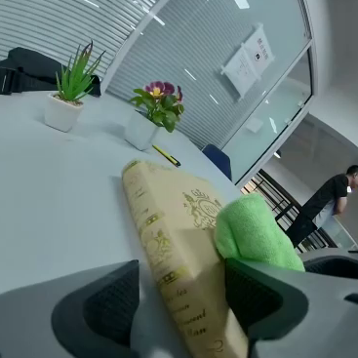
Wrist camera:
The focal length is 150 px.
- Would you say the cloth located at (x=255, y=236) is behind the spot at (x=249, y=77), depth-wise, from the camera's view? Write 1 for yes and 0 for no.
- 0
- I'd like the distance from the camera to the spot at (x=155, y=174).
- 0.166 metres.
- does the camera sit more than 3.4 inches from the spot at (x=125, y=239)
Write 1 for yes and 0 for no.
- 1
